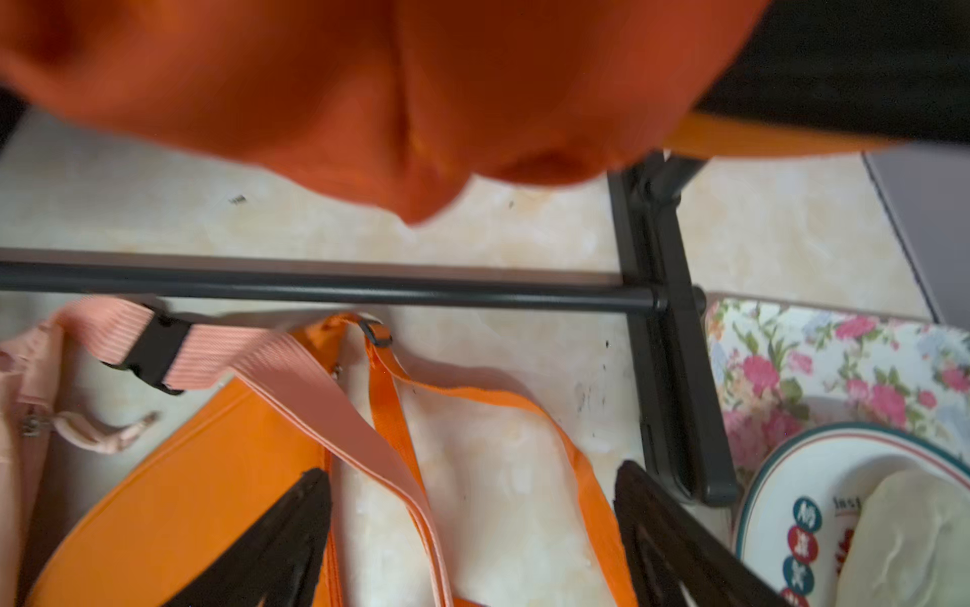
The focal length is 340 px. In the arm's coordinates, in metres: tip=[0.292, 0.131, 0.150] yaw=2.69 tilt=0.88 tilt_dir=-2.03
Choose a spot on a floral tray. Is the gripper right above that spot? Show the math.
Floral tray: at (810, 367)
Going straight down, the gripper lands at: (476, 469)
Gap right in the picture ≈ 0.248 m
Gap up in the picture ≈ 0.067 m
Picture right, in the arm's axes = (cos(yaw), sin(yaw)) = (cos(2.69), sin(2.69)) = (-0.900, 0.436)
Picture up, in the arm's axes = (-sin(yaw), cos(yaw)) = (-0.436, -0.900)
Move = gap right * picture right + gap up * picture up = 0.248 * (-0.900, 0.436) + 0.067 * (-0.436, -0.900) = (-0.252, 0.048) m
New position = tip + move = (0.292, 0.131) + (-0.252, 0.048) = (0.040, 0.179) m
Length of the move = sqrt((-0.252)^2 + 0.048^2) = 0.257 m
Lined up (within 0.02 m)? 0.257 >= 0.02, so no
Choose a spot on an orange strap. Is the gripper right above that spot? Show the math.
Orange strap: at (385, 367)
Going straight down, the gripper lands at: (476, 469)
Gap right in the picture ≈ -0.061 m
Gap up in the picture ≈ 0.056 m
Picture right, in the arm's axes = (cos(yaw), sin(yaw)) = (cos(2.69), sin(2.69)) = (-0.900, 0.436)
Picture up, in the arm's axes = (-sin(yaw), cos(yaw)) = (-0.436, -0.900)
Move = gap right * picture right + gap up * picture up = -0.061 * (-0.900, 0.436) + 0.056 * (-0.436, -0.900) = (0.030, -0.077) m
New position = tip + move = (0.292, 0.131) + (0.030, -0.077) = (0.322, 0.054) m
Length of the move = sqrt(0.030^2 + (-0.077)^2) = 0.083 m
Lined up (within 0.02 m)? 0.083 >= 0.02, so no
